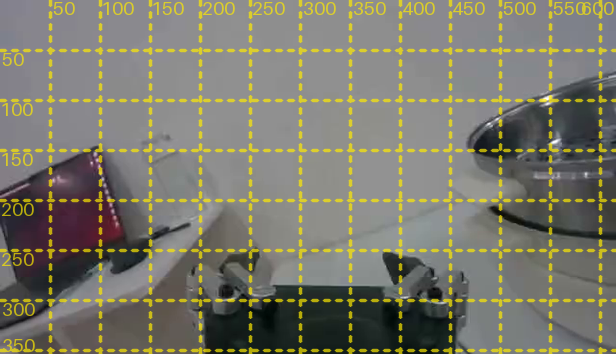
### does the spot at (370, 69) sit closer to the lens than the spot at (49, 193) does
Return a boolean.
True

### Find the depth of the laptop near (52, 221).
About 837 millimeters.

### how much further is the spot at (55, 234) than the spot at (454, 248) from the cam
About 249 millimeters.

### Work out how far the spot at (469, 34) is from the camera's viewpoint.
About 633 millimeters from the camera.

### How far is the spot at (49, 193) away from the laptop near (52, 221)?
Estimated: 75 millimeters.

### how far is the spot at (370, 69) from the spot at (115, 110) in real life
Roughly 613 millimeters.

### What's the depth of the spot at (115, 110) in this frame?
773 millimeters, roughly.

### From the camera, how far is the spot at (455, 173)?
The camera is 721 millimeters from the spot at (455, 173).

